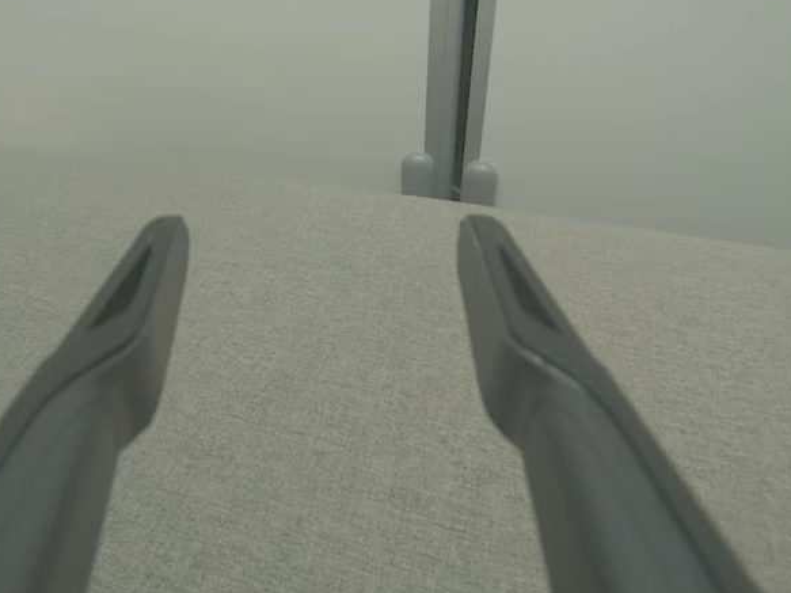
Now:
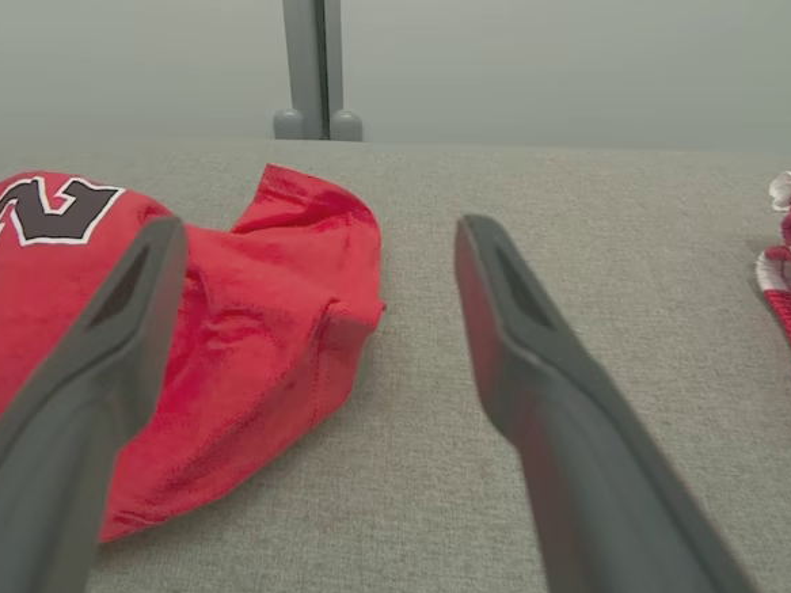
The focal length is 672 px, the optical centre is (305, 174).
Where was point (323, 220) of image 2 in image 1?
hidden
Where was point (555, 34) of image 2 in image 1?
[732, 104]
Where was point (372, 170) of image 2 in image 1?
[534, 251]
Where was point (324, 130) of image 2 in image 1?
[456, 180]
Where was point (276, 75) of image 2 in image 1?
[410, 117]
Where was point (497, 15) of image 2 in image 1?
[666, 77]
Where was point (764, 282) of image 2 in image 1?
out of view
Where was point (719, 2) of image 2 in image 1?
out of view
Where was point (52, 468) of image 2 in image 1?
on the gripper
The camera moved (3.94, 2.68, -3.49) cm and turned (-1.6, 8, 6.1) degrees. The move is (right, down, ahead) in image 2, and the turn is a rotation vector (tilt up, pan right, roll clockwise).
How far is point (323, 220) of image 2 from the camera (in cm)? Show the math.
Same point in image 1: hidden, so can't triangulate
Depth ≈ 36.4 cm
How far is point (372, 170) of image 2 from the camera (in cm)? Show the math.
Same point in image 1: (534, 251)
Lens distortion: small
Corrected for the turn = (534, 251) rotated by (1.6, -8, -6.1) degrees = (439, 211)
Disparity in x = 439 - 372 = 67 px
Pixels from centre = 439 - 305 = 134 px
Depth = (focal length * move right - pixels from centre * move ahead) / disparity = (672 * 3.94 - 134 * (-3.49)) / 67 = (2647.68 - (-467.66)) / 67 = 3115.34 / 67 = 46.5 cm
